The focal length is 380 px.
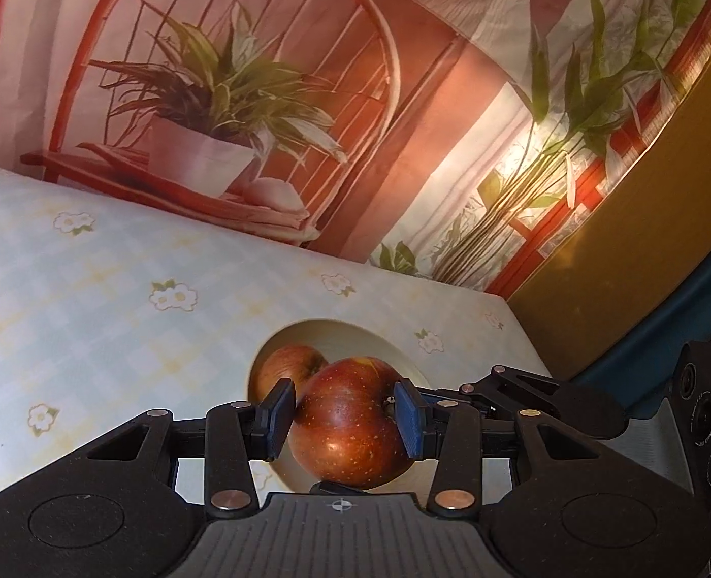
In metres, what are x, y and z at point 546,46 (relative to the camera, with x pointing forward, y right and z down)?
(0.403, 0.270, -0.341)

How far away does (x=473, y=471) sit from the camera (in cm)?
6.8

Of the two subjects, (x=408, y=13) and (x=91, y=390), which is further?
(x=408, y=13)

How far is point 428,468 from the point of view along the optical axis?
305mm

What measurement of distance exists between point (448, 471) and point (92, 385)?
253 mm

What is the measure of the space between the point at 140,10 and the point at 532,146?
585 millimetres

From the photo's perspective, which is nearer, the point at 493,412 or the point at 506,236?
the point at 493,412

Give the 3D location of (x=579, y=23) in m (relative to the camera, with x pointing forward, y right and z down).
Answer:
(0.372, 0.325, -0.383)

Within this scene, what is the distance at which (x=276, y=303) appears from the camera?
37.7 cm

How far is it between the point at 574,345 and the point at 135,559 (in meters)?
0.980

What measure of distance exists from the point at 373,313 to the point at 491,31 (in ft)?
1.301

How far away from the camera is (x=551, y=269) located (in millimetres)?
769

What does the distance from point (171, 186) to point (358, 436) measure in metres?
0.440

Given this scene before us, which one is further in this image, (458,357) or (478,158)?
(478,158)

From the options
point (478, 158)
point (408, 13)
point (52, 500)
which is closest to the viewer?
point (52, 500)

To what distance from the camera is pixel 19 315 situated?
0.677 ft

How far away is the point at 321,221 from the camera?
0.562 meters

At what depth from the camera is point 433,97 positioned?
449 mm

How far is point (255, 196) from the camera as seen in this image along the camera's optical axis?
1.617ft

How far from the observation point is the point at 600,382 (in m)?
0.789

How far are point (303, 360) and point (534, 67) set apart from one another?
0.498 m

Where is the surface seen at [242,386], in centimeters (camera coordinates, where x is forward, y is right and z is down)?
(28.8, -9.0, 7.8)

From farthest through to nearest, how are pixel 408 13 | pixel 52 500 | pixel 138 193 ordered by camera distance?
1. pixel 138 193
2. pixel 408 13
3. pixel 52 500
